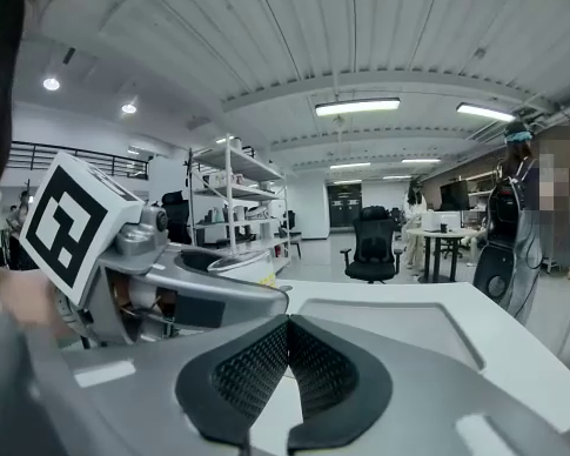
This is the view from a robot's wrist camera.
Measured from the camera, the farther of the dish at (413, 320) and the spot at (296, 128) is the spot at (296, 128).
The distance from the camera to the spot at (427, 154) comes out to 4.23 m.
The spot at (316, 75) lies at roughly 1.82 m from the camera.
